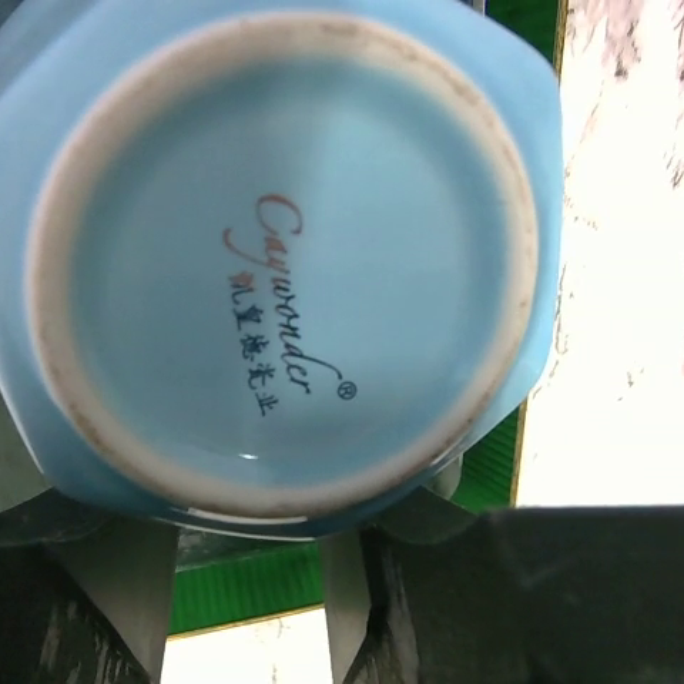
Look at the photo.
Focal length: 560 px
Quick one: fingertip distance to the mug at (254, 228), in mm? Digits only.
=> 85
